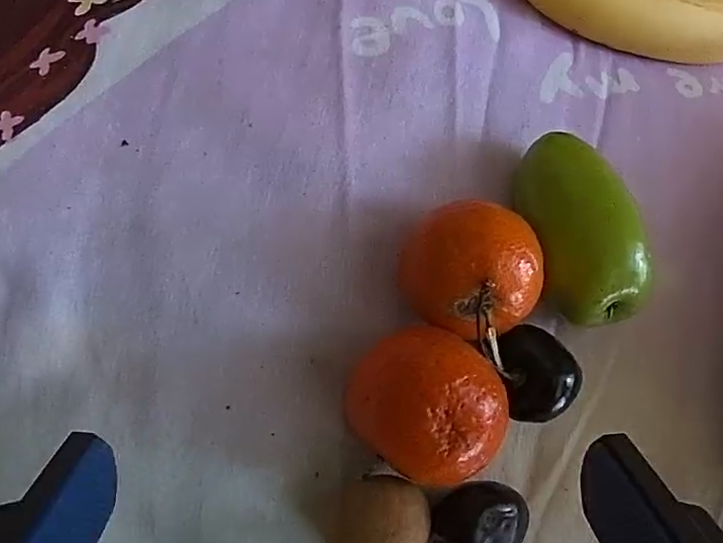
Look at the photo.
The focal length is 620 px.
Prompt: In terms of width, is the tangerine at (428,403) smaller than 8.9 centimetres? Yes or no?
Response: yes

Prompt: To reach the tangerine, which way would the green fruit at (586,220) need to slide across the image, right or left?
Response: left

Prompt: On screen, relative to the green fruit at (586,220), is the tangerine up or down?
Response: down

